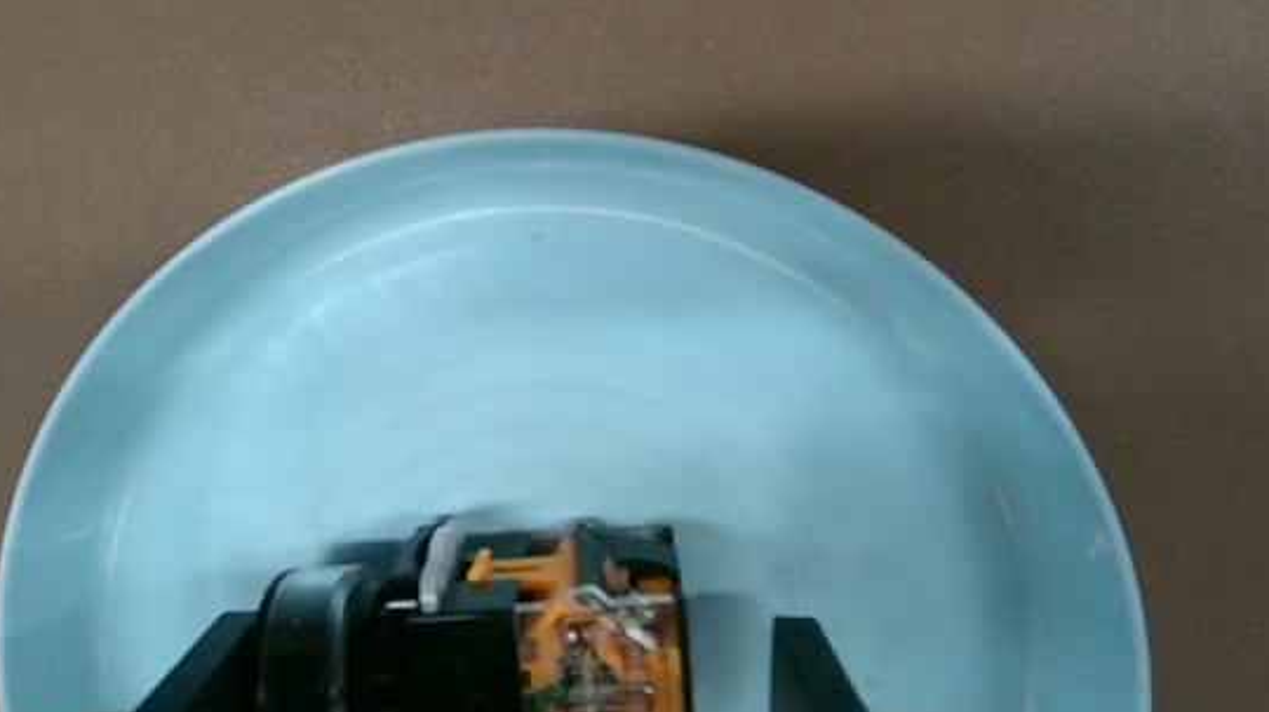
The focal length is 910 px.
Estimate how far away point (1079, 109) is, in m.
0.143
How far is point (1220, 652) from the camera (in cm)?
15.5
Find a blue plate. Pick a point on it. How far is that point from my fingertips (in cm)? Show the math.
Where the fingertips would meet: pixel (519, 671), depth: about 16.4 cm
Blue plate: pixel (518, 327), depth: about 15.1 cm
Ahead = object depth - fingertip depth = 15.1 - 16.4 = -1.3 cm
Right of the fingertips: about 0.1 cm
Down from the fingertips: about -6.2 cm
Distance = sqrt(ahead^2 + right^2 + down^2) = sqrt((-1.3)^2 + 0.1^2 + (-6.2)^2) = 6.3 cm
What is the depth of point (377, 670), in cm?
13.8
